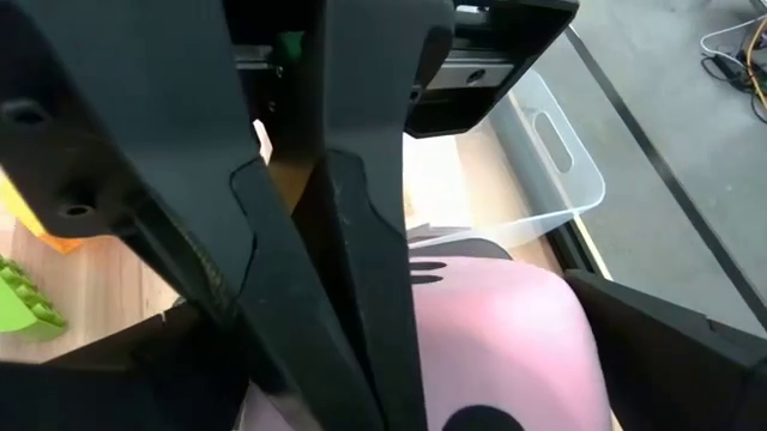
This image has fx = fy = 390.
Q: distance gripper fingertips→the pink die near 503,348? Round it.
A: around 0.03 m
